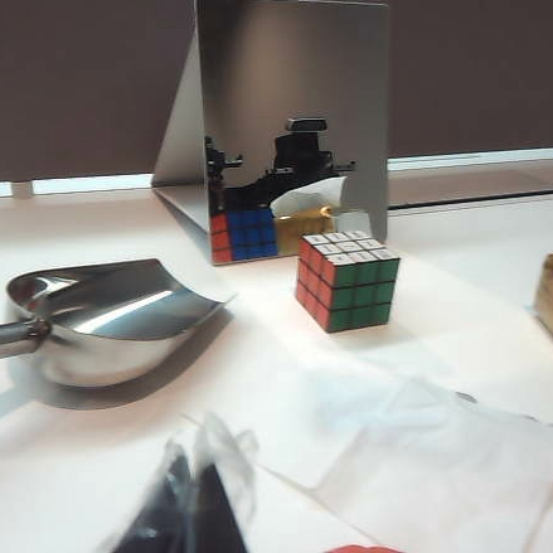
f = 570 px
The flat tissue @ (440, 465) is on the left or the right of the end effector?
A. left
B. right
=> B.
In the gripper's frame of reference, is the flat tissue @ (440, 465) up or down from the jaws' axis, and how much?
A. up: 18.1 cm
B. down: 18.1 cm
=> B.
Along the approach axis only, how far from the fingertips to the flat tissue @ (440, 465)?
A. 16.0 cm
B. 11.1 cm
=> A.
